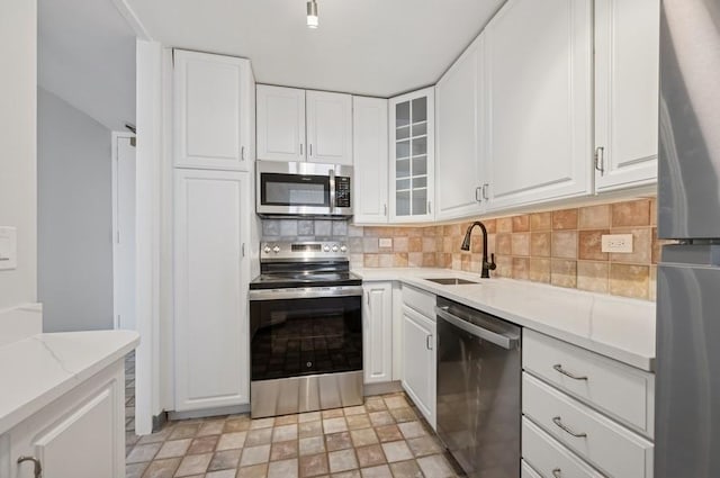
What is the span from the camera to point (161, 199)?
1.83 metres

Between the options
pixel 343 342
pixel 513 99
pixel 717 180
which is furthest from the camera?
pixel 343 342

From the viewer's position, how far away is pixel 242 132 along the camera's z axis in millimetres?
1962

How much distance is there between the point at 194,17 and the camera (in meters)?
1.58

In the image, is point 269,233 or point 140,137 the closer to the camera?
point 140,137

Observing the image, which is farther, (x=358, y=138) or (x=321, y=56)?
(x=358, y=138)

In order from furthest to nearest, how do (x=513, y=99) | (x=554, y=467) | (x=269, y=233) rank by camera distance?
(x=269, y=233), (x=513, y=99), (x=554, y=467)

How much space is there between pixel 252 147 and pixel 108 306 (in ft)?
7.90

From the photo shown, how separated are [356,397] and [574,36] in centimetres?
228

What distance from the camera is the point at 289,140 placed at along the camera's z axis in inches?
89.6

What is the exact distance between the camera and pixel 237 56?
195cm

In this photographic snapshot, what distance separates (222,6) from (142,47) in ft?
2.15

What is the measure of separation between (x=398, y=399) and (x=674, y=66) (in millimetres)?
2252

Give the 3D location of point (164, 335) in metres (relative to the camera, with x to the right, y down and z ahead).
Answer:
(-1.21, 0.60, 1.84)

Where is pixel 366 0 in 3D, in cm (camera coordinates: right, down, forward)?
(3, -118, 146)

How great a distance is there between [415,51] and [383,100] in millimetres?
618

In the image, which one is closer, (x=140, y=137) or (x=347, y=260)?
(x=140, y=137)

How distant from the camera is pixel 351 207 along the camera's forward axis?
7.76 ft

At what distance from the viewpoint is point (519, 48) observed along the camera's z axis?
4.51 ft

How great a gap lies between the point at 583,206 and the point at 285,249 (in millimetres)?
2031

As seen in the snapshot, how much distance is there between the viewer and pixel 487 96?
5.33 feet

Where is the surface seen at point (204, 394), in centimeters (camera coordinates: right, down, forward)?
(-100, 100, 190)

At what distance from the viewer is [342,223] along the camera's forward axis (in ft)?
8.62
